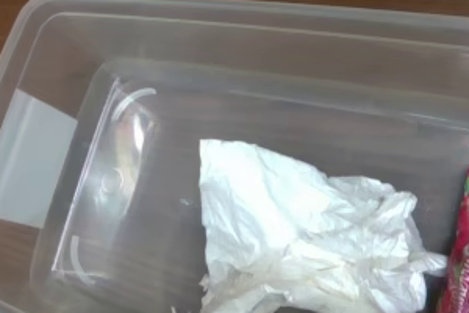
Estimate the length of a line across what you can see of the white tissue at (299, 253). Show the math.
Real size ≈ 12.2 cm
Edges: (207, 248), (444, 262)
Size in the image = √((444 − 207)² + (262 − 248)²) = 237 px
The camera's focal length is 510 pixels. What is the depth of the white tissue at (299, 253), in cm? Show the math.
Depth = focal length × real size ÷ size in the image = 510 × 12.2 ÷ 237 = 26.3 cm
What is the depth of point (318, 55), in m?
0.269
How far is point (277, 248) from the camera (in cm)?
27.6
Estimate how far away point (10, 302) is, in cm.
29.4
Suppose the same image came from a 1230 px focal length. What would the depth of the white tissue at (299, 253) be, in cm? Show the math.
Depth = focal length × real size ÷ size in the image = 1230 × 12.2 ÷ 237 = 63.3 cm
